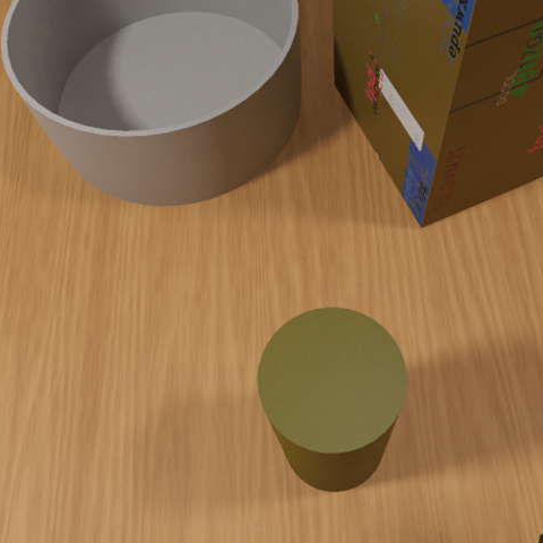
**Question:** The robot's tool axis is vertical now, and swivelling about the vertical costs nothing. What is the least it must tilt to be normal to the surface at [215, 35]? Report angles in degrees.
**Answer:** 0

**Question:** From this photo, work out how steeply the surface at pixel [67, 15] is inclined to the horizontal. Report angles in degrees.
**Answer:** 89

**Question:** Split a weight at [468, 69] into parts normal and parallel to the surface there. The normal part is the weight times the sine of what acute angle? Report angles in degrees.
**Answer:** 0

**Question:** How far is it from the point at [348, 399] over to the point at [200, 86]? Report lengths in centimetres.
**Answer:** 19.0

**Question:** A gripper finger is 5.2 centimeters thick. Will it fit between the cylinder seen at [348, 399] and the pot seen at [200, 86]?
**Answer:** yep

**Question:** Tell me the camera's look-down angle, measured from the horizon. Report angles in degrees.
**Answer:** 64

